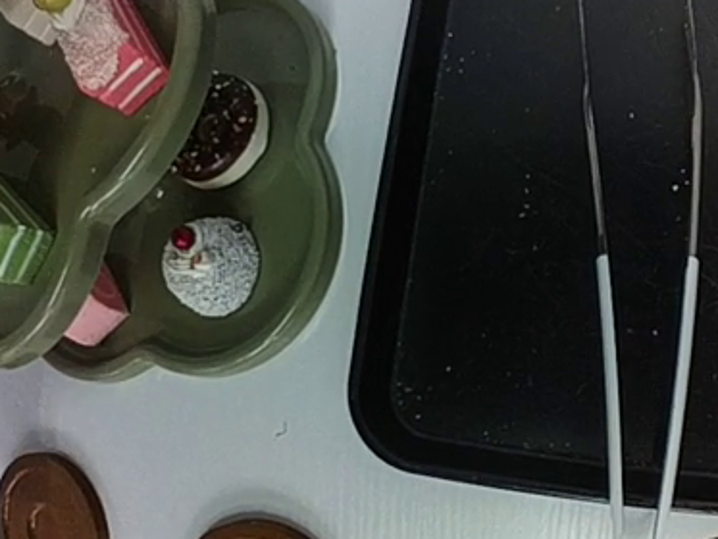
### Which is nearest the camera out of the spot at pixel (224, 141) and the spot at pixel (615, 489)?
the spot at pixel (615, 489)

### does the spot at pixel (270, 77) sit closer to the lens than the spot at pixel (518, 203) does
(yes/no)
no

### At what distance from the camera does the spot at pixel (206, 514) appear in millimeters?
364 mm

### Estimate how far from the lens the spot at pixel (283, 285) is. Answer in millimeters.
362 mm

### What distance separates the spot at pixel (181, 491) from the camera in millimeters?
373 mm

